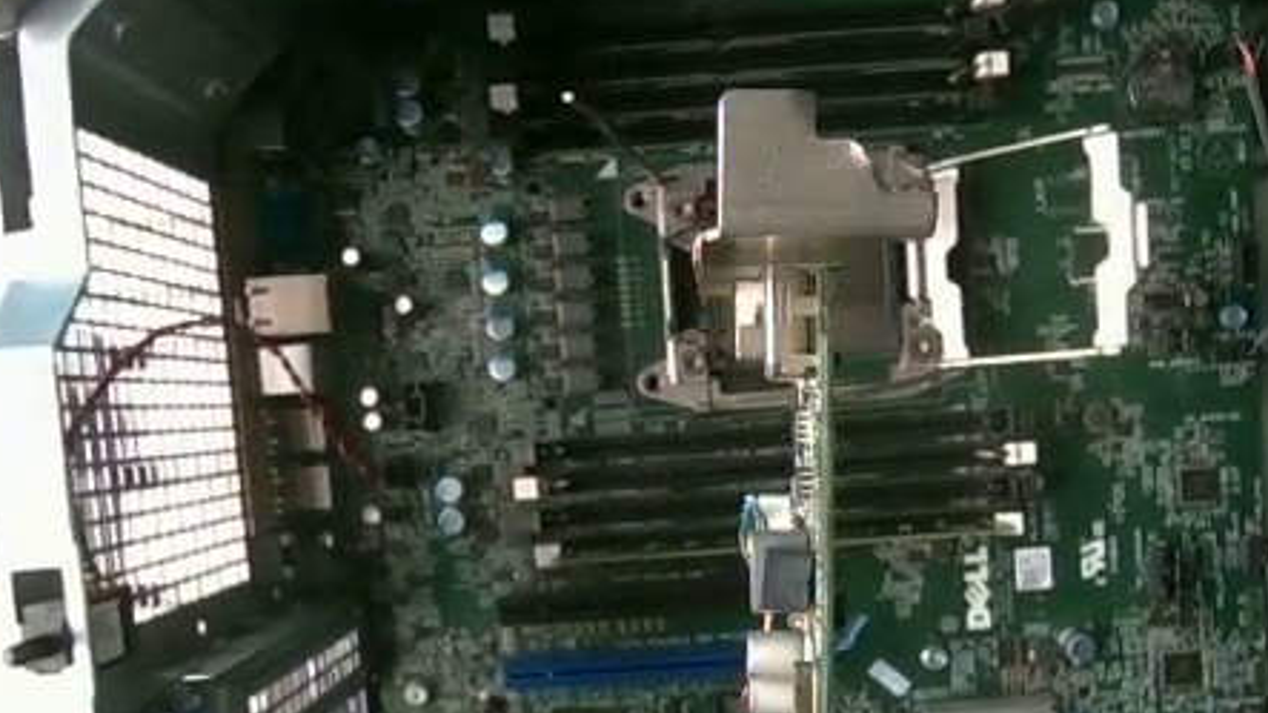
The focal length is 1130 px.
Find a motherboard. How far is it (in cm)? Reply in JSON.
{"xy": [1040, 416], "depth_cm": 35.2}
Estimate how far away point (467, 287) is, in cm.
34.9
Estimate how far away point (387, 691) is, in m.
0.36
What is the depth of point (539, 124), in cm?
34.4
